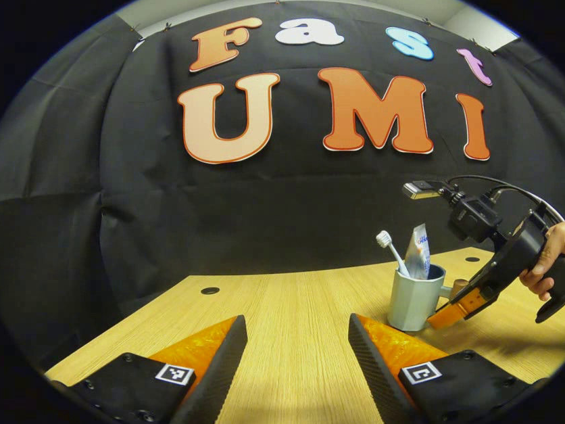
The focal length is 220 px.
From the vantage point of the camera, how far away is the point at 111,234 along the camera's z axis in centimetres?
51.6

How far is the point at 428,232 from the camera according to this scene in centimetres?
62.0

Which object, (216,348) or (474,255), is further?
(474,255)

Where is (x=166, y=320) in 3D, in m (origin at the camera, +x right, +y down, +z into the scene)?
(-0.262, 0.262, 0.371)

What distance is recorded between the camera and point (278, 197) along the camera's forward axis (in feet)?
2.010

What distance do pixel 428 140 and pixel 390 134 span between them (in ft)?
0.465

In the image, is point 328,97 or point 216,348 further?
point 328,97

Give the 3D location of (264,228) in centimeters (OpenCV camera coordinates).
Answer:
(-5.3, 5.3, 62.7)

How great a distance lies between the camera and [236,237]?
2.081ft

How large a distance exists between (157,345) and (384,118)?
2.810 ft

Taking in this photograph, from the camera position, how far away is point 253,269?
25.65 inches

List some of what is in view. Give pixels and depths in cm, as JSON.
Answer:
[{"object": "cup", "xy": [411, 300], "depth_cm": 26.2}]

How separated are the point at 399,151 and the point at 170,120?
0.743m

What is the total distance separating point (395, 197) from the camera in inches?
23.82

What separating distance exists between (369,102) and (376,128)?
0.325 ft

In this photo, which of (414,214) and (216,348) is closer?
(216,348)

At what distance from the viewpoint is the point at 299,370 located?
0.229 metres

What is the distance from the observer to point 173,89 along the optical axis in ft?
1.865
